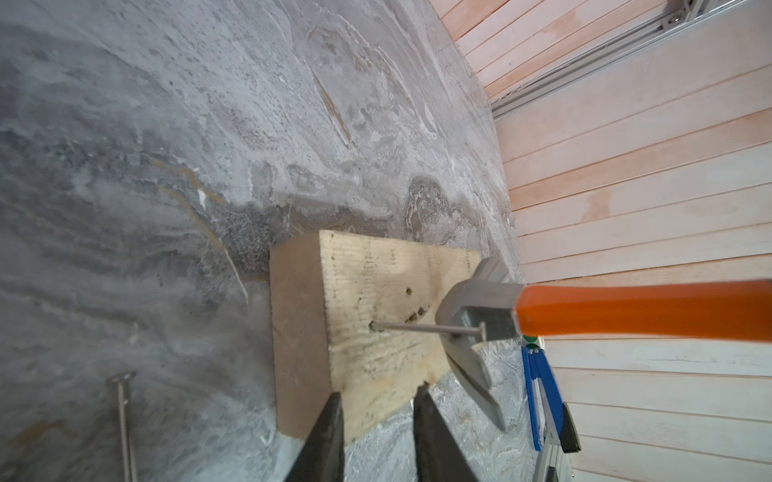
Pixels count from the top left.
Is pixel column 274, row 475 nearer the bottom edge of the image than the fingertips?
yes
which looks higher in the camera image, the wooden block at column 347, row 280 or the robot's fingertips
the wooden block at column 347, row 280
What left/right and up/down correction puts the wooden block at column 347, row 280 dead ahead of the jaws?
left: 14 mm, up: 24 mm
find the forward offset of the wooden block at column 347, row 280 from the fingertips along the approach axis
34 mm
